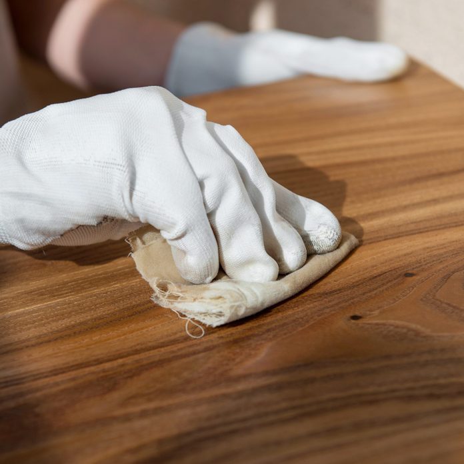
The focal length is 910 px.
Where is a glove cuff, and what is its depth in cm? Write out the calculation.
Pixel: (203, 60)
Endpoints: (171, 91), (232, 31)
Apparent size = sqrt((232 - 171)^2 + (91 - 31)^2) = 86 px
Real size: about 7.2 cm
Depth = focal length * real size / apparent size = 910 * 7.2 / 86 = 76.2 cm
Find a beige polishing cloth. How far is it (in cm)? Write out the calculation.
Pixel: (223, 288)
Endpoints: (139, 272), (353, 248)
Apparent size = sqrt((353 - 139)^2 + (272 - 248)^2) = 215 px
Real size: about 10.0 cm
Depth = focal length * real size / apparent size = 910 * 10.0 / 215 = 42.3 cm
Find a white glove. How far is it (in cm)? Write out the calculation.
Pixel: (273, 59)
Endpoints: (171, 61), (407, 57)
Apparent size = sqrt((407 - 171)^2 + (61 - 57)^2) = 236 px
Real size: about 18.9 cm
Depth = focal length * real size / apparent size = 910 * 18.9 / 236 = 72.9 cm
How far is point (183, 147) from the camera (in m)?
0.407
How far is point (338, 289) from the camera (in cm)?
43.4
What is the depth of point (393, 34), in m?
0.877
